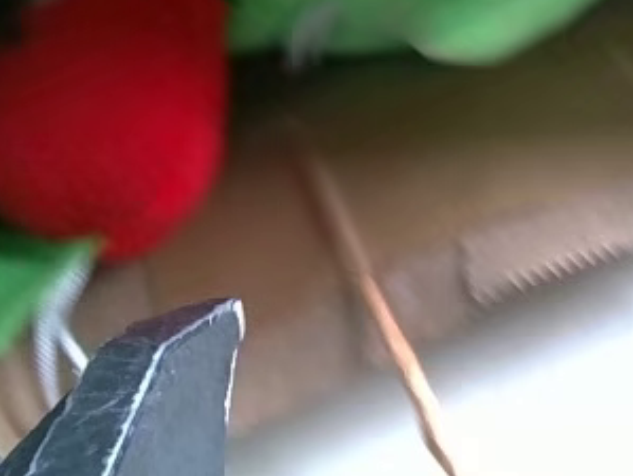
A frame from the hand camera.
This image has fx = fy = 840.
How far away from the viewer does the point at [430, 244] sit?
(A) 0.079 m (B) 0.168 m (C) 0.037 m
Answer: (B)
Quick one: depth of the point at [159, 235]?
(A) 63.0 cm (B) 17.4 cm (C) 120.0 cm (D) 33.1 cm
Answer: (B)
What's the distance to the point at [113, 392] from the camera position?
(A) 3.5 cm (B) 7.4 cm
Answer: (B)
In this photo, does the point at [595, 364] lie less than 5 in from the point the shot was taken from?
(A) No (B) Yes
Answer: (A)
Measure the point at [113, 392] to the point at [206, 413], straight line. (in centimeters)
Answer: 1.7 cm
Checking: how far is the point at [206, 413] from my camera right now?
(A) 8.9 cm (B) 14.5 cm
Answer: (A)
